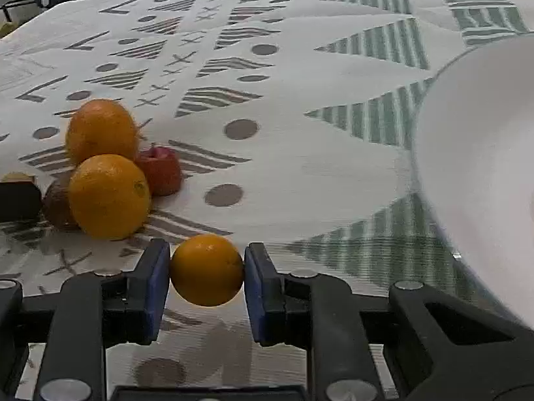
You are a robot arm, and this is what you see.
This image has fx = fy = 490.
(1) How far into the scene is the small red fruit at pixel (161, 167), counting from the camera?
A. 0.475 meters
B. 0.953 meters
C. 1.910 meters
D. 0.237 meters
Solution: D
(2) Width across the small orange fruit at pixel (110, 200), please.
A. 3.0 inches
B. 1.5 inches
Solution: B
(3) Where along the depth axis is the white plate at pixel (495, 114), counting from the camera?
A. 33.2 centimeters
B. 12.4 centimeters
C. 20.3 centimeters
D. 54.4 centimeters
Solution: C
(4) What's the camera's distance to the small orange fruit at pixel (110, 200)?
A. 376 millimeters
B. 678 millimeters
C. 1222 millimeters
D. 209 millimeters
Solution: D
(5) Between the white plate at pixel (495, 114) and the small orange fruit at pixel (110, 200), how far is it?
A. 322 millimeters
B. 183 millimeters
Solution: B
